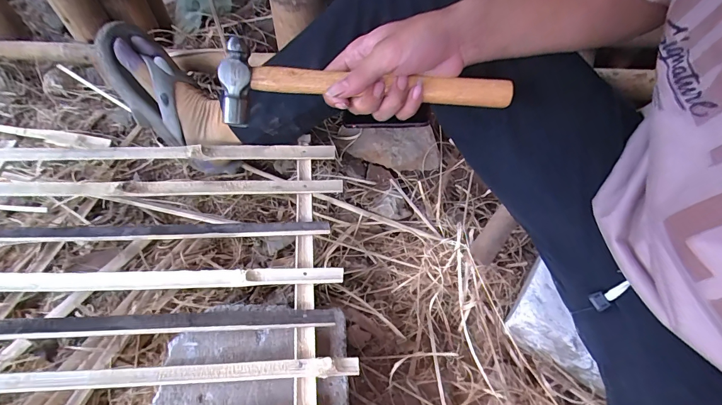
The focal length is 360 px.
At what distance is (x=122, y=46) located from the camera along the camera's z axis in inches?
21.63

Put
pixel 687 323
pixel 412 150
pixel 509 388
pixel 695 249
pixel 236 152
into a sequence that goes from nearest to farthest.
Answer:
pixel 695 249 < pixel 687 323 < pixel 509 388 < pixel 236 152 < pixel 412 150

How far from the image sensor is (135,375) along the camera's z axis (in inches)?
15.22

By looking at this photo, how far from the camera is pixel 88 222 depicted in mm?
585

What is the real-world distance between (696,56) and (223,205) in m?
0.611

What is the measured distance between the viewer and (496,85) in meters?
0.339

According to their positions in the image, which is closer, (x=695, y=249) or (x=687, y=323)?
(x=695, y=249)

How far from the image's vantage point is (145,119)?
1.957 feet

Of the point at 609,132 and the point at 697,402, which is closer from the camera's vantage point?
the point at 697,402

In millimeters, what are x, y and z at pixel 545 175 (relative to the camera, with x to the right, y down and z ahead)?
(194, -28, 382)

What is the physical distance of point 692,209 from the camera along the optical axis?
0.750 feet

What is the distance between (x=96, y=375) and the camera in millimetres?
381

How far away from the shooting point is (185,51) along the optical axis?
25.69 inches

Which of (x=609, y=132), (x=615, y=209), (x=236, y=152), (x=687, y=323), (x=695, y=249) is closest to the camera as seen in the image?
(x=695, y=249)

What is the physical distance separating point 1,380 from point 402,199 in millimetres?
540

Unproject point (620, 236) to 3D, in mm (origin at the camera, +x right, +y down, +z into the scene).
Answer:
(235, 31, 330)

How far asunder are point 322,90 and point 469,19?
140 millimetres

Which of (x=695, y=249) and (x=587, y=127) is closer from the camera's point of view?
(x=695, y=249)

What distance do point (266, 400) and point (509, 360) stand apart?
1.086ft

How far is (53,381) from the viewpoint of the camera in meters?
0.372

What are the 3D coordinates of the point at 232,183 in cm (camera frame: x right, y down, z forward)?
(-19.3, -2.8, 54.4)

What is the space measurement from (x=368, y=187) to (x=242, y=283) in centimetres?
29.1

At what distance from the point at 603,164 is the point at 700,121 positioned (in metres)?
0.147
